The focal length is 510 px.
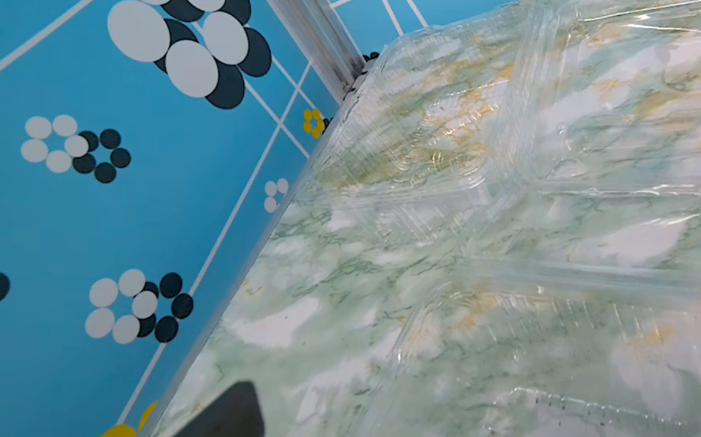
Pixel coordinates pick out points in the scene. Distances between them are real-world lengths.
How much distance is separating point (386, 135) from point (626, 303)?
0.26 meters

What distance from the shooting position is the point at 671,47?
29.1cm

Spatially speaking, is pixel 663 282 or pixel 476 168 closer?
pixel 663 282

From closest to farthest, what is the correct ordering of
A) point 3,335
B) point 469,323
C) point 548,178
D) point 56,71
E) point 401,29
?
point 469,323, point 548,178, point 3,335, point 56,71, point 401,29

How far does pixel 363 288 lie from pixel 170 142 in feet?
0.76

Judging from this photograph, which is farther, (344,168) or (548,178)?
(344,168)

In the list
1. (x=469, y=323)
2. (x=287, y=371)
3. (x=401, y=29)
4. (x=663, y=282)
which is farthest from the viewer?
(x=401, y=29)

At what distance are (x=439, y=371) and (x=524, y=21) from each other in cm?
31.2

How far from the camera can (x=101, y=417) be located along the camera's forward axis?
412 mm

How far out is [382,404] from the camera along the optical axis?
0.27 metres

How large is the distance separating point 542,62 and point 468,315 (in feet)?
0.70

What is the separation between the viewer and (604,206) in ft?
0.82

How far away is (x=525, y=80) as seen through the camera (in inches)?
14.42

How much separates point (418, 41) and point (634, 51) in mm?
256

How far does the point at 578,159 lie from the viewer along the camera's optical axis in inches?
11.14

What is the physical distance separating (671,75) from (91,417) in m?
0.42

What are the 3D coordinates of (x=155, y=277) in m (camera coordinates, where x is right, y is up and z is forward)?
(-0.136, -0.036, 0.449)

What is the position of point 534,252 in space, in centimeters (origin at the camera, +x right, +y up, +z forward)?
(9.8, -1.8, 26.1)

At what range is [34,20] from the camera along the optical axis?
1.307 ft

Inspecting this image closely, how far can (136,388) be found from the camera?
0.43m

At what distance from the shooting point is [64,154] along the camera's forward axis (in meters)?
0.41

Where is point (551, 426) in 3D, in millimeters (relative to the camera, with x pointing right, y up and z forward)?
(81, -78, 205)

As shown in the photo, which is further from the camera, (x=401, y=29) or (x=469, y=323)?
(x=401, y=29)
